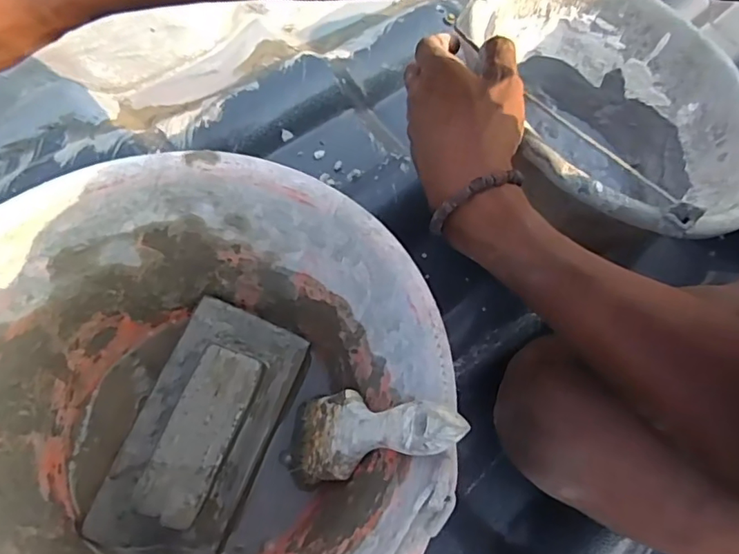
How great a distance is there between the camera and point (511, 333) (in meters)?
0.470

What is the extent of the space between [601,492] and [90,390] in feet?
1.133

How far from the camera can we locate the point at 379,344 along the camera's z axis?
0.306 metres

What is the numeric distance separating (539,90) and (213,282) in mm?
393

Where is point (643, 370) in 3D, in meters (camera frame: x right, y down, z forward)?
(0.160, 0.055, 0.312)

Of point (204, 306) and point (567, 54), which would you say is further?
point (567, 54)

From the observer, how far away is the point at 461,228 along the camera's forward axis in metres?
0.310

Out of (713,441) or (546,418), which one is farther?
(546,418)

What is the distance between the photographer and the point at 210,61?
0.554 metres

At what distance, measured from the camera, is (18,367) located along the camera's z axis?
0.918ft

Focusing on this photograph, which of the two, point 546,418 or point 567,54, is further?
point 567,54

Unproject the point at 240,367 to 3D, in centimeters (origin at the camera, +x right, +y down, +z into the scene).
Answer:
(-7.6, 5.3, 31.4)

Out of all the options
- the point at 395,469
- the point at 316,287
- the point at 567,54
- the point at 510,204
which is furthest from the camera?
the point at 567,54

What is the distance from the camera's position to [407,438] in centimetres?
23.7

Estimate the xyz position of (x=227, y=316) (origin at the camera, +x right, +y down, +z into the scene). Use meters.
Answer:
(-0.093, 0.026, 0.352)

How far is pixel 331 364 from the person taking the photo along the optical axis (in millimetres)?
355

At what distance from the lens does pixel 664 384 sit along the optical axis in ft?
1.023

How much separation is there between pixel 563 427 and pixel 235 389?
212mm

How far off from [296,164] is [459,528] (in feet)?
1.163

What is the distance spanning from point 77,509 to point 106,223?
0.176 meters

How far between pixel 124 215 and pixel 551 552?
1.273 ft

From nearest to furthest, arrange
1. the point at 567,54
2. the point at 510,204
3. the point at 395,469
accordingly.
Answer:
1. the point at 395,469
2. the point at 510,204
3. the point at 567,54

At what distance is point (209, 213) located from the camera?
30.1 centimetres
